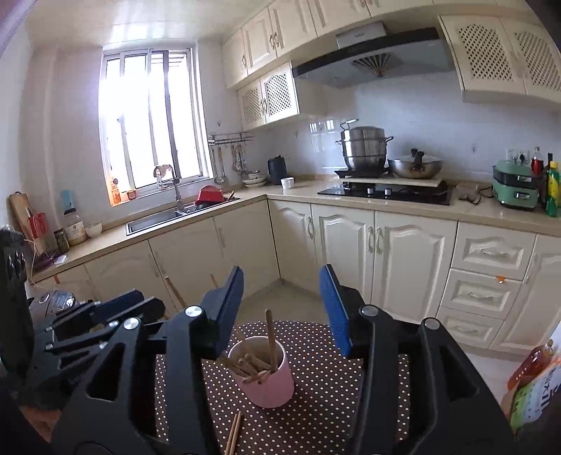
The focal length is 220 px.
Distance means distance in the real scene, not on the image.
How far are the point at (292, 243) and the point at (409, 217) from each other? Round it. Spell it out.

seventy-six centimetres

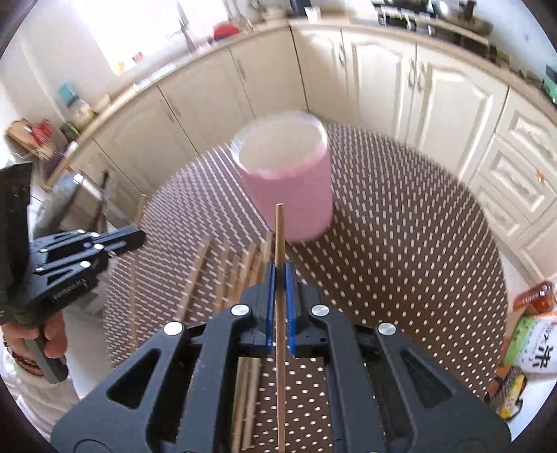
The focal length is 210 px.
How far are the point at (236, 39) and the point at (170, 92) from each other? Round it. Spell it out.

forty-three centimetres

